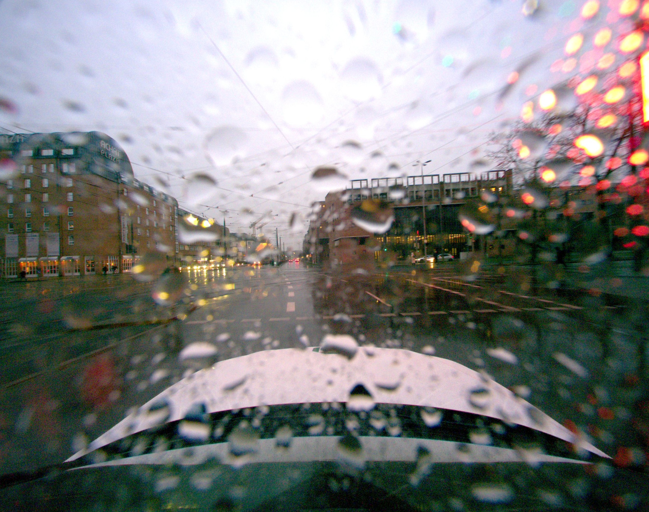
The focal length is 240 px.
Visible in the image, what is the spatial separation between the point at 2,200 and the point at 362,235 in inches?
2832

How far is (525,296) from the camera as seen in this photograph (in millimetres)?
8580

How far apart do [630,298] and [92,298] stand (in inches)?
900

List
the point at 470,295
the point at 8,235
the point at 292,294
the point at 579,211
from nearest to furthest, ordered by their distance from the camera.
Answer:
the point at 470,295 → the point at 292,294 → the point at 8,235 → the point at 579,211

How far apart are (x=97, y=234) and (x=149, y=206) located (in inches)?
751

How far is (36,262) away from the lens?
46.6 m

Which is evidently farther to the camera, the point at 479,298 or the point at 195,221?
the point at 195,221

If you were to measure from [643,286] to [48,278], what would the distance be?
6860cm

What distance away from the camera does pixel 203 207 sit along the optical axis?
24326 millimetres

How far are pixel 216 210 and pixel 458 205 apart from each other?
53860 mm

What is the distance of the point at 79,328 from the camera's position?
240 inches

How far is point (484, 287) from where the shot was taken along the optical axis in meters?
10.9

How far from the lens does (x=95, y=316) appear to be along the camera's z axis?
788cm

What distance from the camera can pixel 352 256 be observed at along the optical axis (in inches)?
2320

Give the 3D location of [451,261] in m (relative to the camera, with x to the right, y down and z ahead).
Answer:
(18.00, 1.03, 35.84)

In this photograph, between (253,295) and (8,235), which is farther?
(8,235)

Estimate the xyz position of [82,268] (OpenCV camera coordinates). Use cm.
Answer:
(-4716, 267, 4639)

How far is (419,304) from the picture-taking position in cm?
751

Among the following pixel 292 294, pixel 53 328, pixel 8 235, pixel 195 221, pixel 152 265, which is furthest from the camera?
pixel 152 265

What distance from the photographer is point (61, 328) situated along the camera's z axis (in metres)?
6.45

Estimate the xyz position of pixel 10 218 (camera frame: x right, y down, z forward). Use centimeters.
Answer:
(-6057, -680, 4618)

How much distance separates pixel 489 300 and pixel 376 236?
5138 cm

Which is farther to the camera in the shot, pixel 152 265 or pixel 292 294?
pixel 152 265
